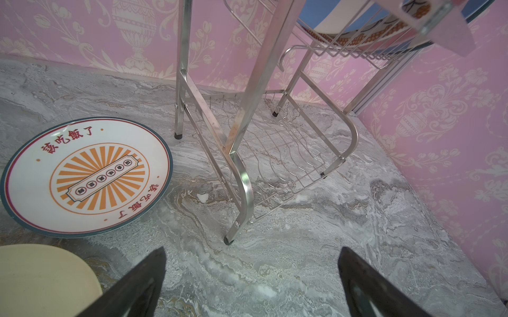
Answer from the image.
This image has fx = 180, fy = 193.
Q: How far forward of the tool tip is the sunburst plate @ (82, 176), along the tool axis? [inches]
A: In the gripper's forward direction, the gap from the tips to the sunburst plate @ (82, 176) measures 6.7 inches.
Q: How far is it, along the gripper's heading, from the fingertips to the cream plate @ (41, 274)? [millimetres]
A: The forward offset of the cream plate @ (41, 274) from the gripper's fingertips along the gripper's axis is 63 millimetres.
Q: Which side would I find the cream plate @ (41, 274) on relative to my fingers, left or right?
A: To center on the cream plate @ (41, 274), the arm must translate left.
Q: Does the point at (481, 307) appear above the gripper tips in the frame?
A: No.
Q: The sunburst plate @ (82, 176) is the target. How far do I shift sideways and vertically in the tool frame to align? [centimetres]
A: To line the gripper up with the sunburst plate @ (82, 176) in its own frame, it should move 26.2 centimetres left and 6.2 centimetres down.
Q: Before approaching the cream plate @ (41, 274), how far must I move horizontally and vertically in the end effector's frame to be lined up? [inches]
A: The sideways and vertical offset from the gripper's axis to the cream plate @ (41, 274) is 9.6 inches left and 4.7 inches down.
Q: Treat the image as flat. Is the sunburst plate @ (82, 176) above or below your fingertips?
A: The sunburst plate @ (82, 176) appears above the fingertips in the image.
